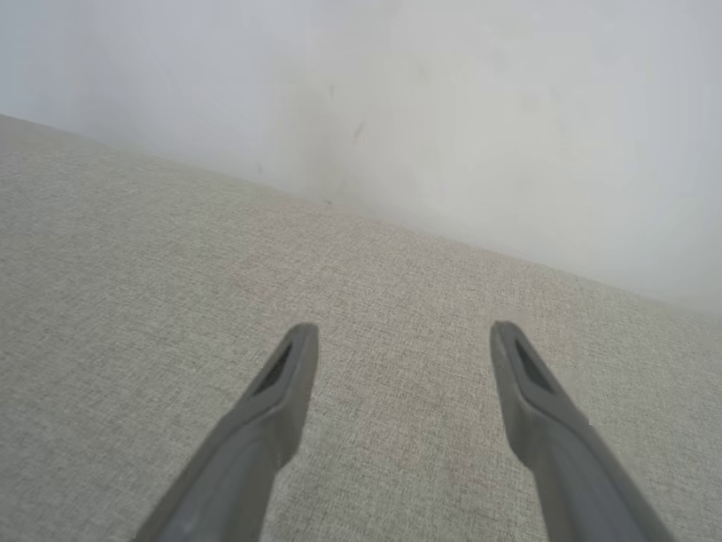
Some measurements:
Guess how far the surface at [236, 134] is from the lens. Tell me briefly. 19.9 in or so.
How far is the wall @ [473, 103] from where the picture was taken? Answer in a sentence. The depth is 15.6 in.
